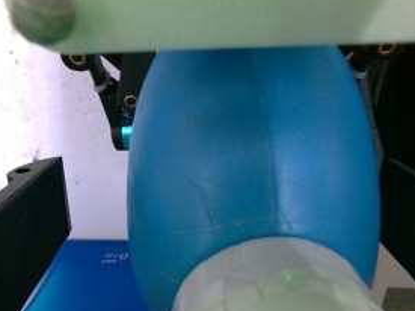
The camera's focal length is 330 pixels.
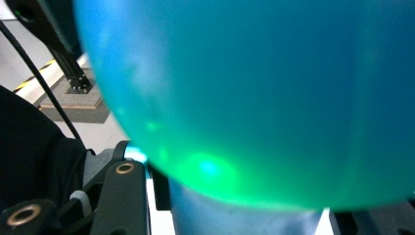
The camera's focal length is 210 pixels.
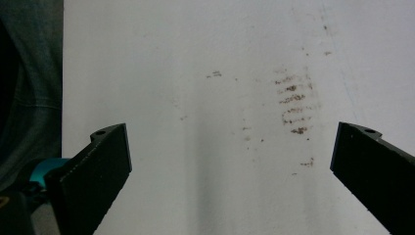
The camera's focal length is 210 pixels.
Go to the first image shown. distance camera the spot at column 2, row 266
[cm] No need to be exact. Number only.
7
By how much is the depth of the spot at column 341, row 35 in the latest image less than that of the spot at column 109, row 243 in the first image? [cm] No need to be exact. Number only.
8
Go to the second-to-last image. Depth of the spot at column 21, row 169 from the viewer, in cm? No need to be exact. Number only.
28
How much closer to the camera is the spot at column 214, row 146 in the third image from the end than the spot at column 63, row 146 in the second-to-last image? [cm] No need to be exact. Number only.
29
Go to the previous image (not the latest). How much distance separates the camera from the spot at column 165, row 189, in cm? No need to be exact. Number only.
9
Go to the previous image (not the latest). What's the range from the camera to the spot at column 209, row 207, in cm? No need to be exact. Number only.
7
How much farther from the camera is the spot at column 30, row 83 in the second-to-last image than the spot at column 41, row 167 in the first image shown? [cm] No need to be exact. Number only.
155
